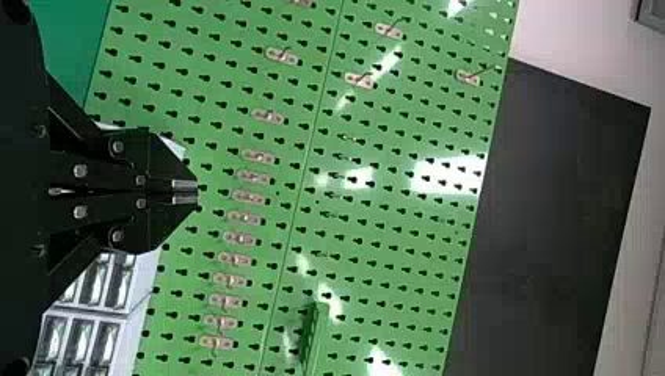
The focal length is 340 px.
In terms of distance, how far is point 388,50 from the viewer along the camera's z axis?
0.878m

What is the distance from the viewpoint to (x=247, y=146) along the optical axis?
2.633 ft

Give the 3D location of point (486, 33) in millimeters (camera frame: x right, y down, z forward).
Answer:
(437, -442, 945)

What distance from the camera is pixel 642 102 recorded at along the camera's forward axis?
1197 millimetres

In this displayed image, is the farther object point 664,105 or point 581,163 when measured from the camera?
point 664,105

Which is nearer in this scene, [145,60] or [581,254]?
[145,60]

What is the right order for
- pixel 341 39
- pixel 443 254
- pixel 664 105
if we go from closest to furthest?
pixel 341 39 → pixel 443 254 → pixel 664 105

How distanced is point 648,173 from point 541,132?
1.701 ft

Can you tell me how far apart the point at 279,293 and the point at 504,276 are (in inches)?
27.44

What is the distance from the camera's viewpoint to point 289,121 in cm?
82.6

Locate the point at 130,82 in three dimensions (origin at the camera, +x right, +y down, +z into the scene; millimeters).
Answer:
(-455, -246, 761)

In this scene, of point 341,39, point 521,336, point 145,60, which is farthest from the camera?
point 521,336

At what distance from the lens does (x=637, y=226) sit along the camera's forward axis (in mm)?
1199

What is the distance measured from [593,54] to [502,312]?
934mm

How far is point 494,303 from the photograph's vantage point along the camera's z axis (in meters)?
1.039

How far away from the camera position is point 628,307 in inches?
46.99

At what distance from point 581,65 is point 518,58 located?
24.8cm

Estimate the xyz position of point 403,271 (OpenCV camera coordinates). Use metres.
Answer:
(0.191, 0.216, 0.895)

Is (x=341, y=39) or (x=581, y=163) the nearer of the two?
(x=341, y=39)

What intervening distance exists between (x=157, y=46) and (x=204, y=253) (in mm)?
482

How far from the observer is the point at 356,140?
877mm

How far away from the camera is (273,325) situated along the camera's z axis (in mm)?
821

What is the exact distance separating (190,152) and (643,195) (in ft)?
4.956
